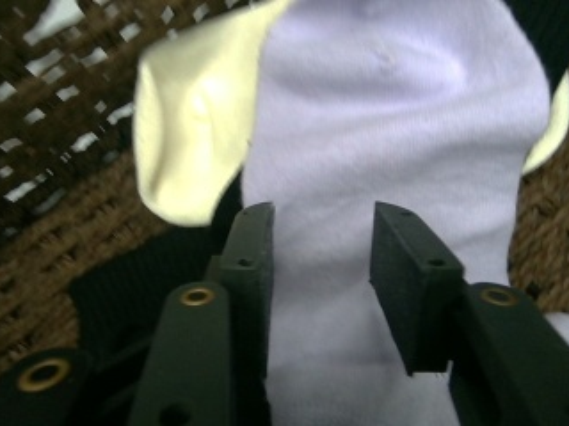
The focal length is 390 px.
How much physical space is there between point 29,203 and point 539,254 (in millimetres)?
192

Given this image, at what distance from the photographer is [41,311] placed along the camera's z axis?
0.483ft

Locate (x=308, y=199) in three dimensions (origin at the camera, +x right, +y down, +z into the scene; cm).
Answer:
(0.7, -0.4, 11.0)

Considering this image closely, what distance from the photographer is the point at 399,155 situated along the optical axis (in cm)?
10.6

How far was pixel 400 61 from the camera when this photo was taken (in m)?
0.111

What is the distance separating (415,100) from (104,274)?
0.115 m

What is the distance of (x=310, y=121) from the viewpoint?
0.384ft

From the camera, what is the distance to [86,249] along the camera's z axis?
15.1 centimetres

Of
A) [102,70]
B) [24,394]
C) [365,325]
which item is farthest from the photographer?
[102,70]

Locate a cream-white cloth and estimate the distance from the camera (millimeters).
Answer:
(191, 134), 137 millimeters

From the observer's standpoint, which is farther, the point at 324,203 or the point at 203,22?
the point at 203,22

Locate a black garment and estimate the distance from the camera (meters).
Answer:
(127, 293), 0.129 meters

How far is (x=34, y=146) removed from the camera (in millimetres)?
137

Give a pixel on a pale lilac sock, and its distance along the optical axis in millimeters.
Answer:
(386, 134), 106 millimeters

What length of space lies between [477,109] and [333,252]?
0.178 ft

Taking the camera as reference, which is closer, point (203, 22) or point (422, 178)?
point (422, 178)

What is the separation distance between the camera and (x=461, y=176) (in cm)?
11.0

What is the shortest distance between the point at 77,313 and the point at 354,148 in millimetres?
109

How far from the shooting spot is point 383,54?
11.2 cm

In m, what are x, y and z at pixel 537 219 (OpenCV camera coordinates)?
(0.087, 0.002, 0.132)
